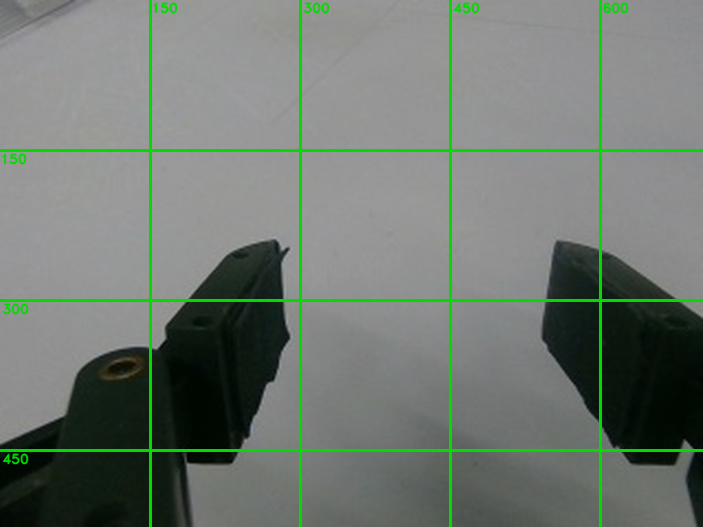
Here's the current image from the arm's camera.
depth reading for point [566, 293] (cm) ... 9
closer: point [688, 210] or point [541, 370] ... point [541, 370]
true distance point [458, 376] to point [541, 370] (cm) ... 3
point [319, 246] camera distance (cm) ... 20
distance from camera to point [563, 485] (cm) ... 13
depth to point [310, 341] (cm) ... 17
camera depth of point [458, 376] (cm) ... 16
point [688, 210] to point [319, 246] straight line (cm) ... 16
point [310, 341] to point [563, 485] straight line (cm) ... 9
